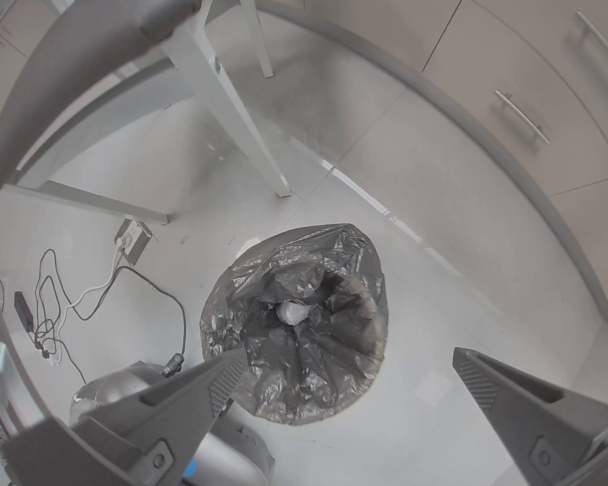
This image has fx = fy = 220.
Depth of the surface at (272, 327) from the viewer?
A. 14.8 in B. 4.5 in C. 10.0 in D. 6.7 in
A

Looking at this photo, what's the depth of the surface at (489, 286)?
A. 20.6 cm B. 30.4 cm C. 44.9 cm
C

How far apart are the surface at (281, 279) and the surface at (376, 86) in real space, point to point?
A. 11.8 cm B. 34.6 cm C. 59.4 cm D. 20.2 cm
C

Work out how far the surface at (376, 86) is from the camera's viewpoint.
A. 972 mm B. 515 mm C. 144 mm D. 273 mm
B

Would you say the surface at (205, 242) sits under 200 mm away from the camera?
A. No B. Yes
A

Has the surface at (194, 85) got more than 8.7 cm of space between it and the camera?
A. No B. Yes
B

